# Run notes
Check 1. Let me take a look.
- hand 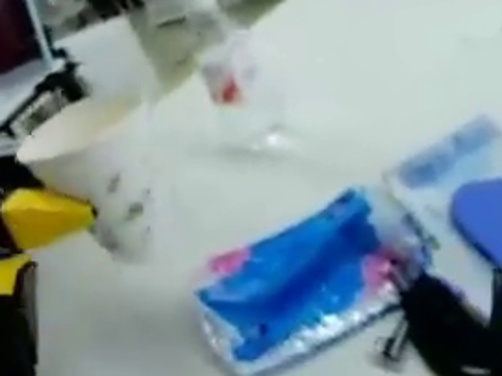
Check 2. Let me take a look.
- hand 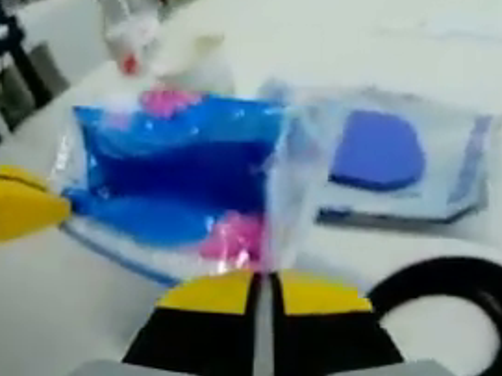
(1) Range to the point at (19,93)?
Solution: 239.0 cm
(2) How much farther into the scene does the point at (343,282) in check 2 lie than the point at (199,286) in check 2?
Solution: 12.4 cm
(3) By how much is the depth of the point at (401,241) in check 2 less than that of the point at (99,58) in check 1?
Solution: 155.5 cm
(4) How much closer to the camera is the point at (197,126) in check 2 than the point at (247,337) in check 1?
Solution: 8.0 cm
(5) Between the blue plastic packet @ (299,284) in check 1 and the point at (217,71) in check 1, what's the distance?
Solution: 20.9 cm
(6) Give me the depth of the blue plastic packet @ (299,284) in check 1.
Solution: 25.0 cm
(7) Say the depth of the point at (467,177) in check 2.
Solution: 21.7 cm
